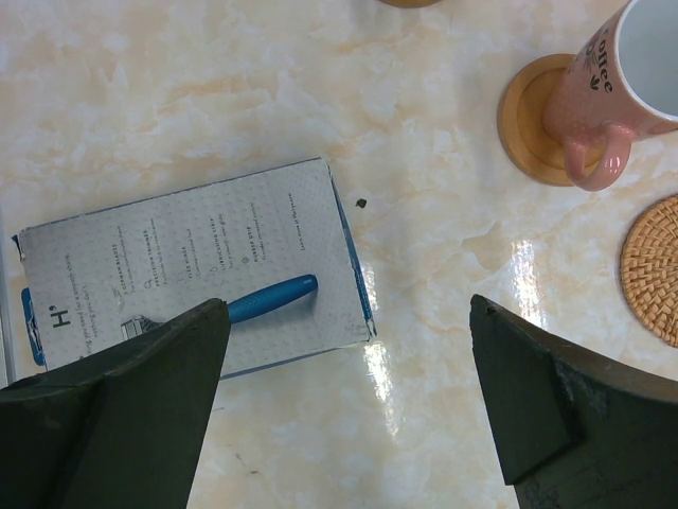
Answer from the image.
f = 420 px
Ignoring sideways offset, the pink cup at (x=616, y=98) is ahead of the fingertips along the tool axis by 10.4 centimeters.
To be in line with the pink cup at (x=616, y=98), the fingertips should slide 12.9 centimeters right.
